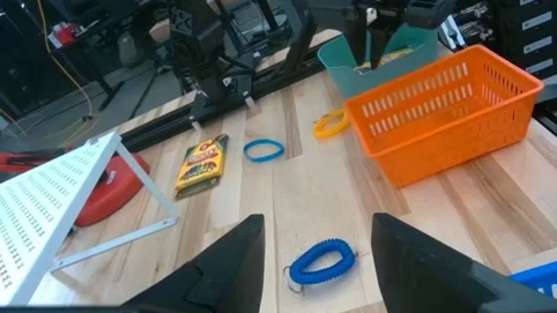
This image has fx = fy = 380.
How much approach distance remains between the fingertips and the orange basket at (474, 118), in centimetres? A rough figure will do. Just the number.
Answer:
21
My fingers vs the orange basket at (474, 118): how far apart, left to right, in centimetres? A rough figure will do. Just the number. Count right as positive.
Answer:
14
